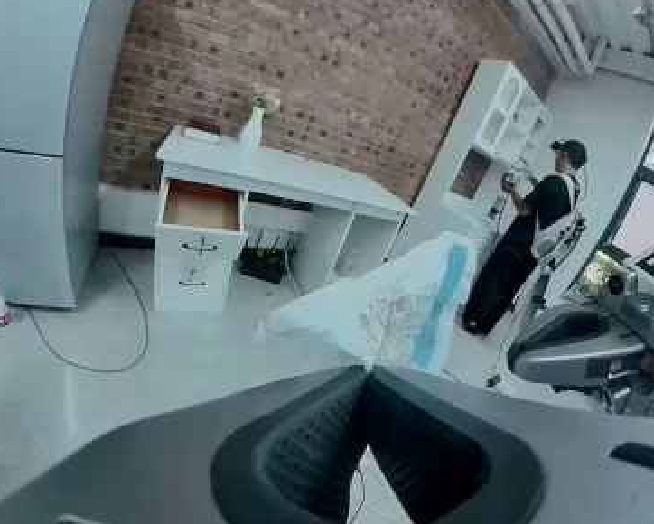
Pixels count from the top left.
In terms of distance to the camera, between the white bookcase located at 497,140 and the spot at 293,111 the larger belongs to the white bookcase located at 497,140.
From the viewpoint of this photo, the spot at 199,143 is 115 cm away.
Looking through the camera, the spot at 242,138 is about 137 cm away.
